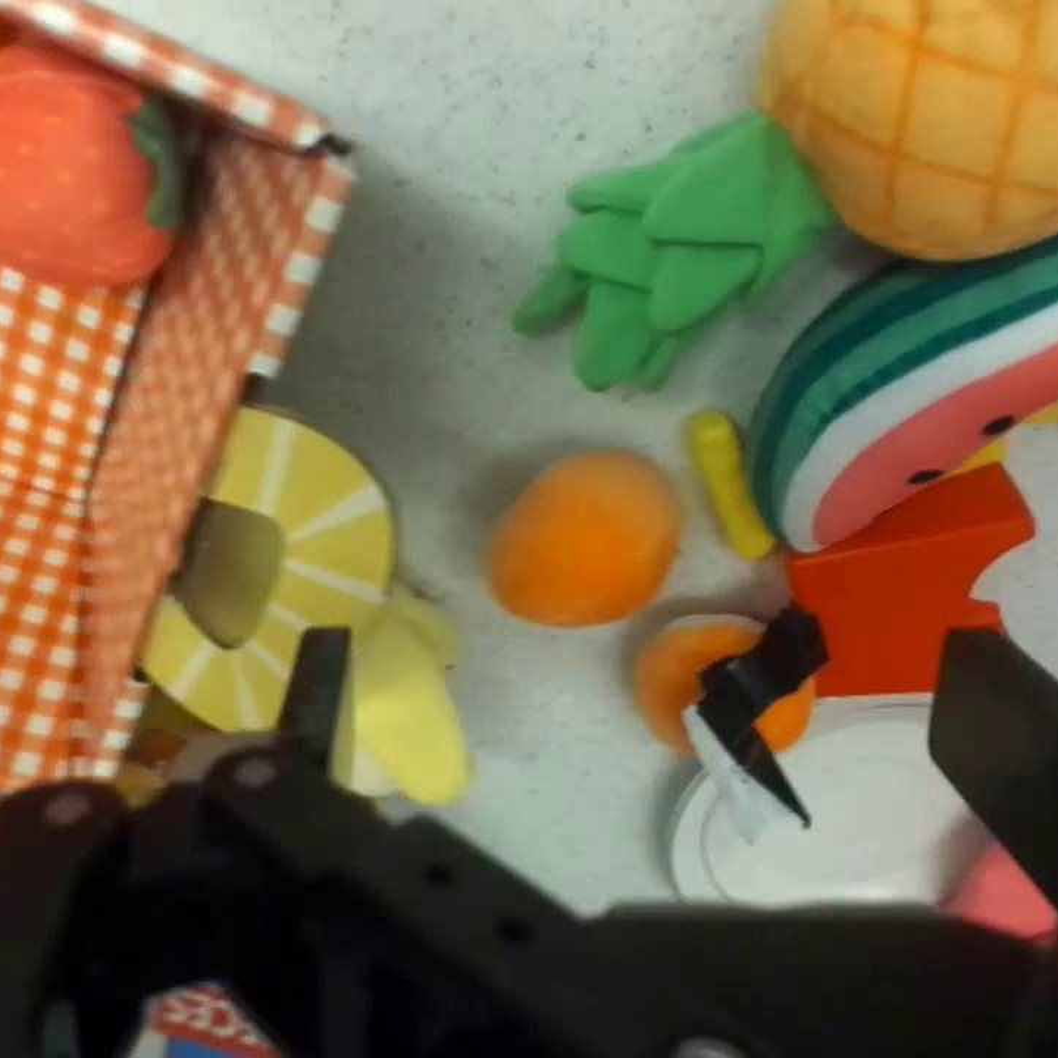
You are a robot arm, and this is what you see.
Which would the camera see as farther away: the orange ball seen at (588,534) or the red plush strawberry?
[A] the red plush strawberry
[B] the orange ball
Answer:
B
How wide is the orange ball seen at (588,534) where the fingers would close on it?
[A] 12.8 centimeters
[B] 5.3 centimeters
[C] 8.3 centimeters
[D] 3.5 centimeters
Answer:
B
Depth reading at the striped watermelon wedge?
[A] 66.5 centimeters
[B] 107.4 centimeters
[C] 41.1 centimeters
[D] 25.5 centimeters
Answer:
D
